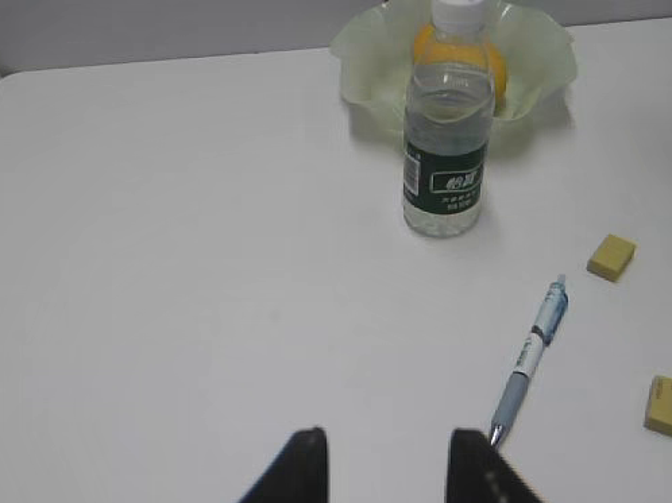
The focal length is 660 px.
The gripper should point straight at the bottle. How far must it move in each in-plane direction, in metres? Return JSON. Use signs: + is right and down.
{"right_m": 0.045, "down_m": -0.045}
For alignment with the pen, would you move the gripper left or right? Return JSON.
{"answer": "right"}
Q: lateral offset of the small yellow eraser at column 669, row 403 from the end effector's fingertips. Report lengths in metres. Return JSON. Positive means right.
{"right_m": 0.170}
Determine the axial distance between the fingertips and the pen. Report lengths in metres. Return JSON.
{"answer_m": 0.314}
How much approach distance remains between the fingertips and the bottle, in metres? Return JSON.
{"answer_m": 0.337}
